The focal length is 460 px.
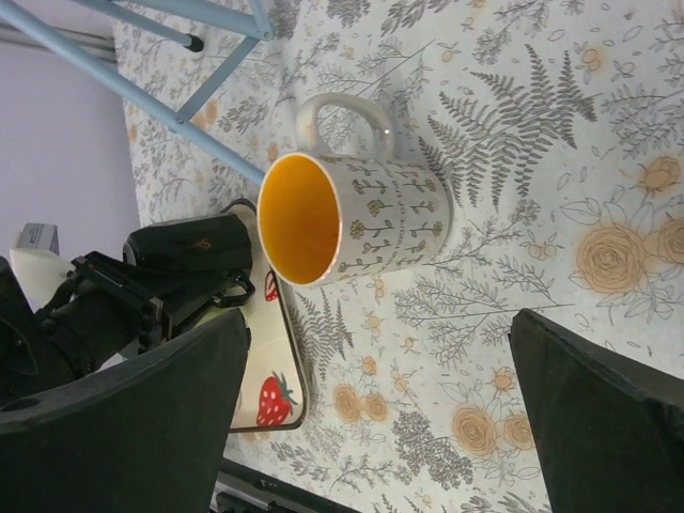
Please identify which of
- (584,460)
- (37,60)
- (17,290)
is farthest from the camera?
(37,60)

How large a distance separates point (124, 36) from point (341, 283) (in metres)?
0.614

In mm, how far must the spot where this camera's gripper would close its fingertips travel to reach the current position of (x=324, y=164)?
153

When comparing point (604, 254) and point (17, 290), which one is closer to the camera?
point (604, 254)

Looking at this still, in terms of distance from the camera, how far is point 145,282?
0.437m

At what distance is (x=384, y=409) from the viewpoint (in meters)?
0.425

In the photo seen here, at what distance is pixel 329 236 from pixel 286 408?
0.254 m

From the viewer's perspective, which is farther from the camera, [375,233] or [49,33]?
[49,33]

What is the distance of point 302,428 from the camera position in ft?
1.716

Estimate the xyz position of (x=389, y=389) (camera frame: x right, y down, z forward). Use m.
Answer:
(0.044, 0.121, 0.418)

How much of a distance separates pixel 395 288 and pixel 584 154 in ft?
0.609

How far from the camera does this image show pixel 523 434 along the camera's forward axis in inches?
12.76

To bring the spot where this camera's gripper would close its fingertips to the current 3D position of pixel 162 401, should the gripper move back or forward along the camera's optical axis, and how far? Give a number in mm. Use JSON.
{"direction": "back", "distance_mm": 53}

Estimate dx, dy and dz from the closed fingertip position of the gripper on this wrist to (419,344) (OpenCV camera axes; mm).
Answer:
(54, 55, 239)

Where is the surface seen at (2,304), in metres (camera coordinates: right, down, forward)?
(-0.219, 0.031, 0.316)

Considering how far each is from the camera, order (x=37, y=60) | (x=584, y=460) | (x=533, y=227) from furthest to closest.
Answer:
(x=37, y=60) → (x=533, y=227) → (x=584, y=460)

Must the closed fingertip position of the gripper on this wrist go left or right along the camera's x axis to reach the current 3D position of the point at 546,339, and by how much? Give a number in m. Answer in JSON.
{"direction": "right", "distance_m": 0.041}

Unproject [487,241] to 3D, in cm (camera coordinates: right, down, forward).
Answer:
(10.7, -1.1, 33.1)

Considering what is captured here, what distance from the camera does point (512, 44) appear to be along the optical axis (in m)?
0.303

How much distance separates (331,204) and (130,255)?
222 millimetres

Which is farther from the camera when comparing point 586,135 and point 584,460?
point 586,135

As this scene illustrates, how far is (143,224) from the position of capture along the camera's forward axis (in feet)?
2.616

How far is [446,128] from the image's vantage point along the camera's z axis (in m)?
0.349

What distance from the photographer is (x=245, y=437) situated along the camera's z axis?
621 mm

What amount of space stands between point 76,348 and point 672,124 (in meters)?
0.426

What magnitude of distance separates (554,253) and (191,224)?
1.149ft

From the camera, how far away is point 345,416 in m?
0.467
